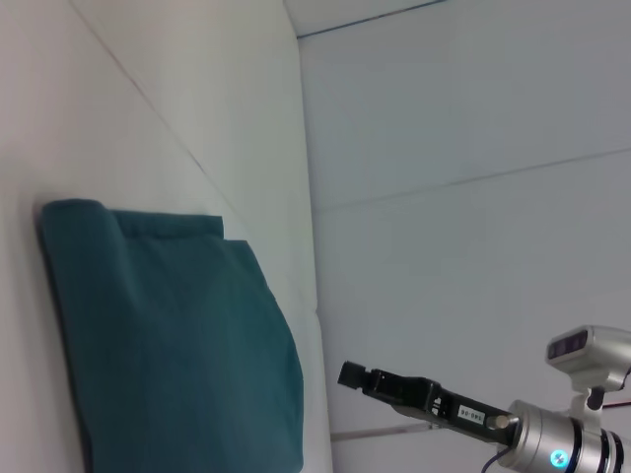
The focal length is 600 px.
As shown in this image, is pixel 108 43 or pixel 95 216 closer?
pixel 95 216

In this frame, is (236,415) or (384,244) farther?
(384,244)

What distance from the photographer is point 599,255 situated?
0.870m

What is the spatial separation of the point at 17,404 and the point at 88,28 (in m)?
0.251

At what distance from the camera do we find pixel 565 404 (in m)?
0.807

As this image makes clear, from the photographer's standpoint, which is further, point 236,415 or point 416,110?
point 416,110

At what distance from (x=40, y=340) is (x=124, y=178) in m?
0.145

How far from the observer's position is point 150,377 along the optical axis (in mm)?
313

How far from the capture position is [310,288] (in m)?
0.934

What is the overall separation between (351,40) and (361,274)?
48.3cm

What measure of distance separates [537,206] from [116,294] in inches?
30.07

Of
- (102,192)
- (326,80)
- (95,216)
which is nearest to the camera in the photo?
(95,216)

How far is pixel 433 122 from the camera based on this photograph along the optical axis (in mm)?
1044

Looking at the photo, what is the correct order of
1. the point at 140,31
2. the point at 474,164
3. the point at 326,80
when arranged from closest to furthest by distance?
the point at 140,31 → the point at 474,164 → the point at 326,80

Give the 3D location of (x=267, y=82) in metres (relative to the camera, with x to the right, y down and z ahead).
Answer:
(-0.061, -0.234, 0.892)

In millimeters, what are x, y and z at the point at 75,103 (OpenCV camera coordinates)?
(-142, -83, 369)

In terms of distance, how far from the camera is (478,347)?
0.876m

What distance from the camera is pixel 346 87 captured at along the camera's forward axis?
1.136m

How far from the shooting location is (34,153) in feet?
1.049

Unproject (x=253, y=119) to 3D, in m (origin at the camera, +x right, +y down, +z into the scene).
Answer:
(-0.072, -0.156, 0.778)

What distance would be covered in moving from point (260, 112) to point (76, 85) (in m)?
0.460

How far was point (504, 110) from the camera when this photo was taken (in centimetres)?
100.5

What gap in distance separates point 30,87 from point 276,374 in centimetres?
26.5
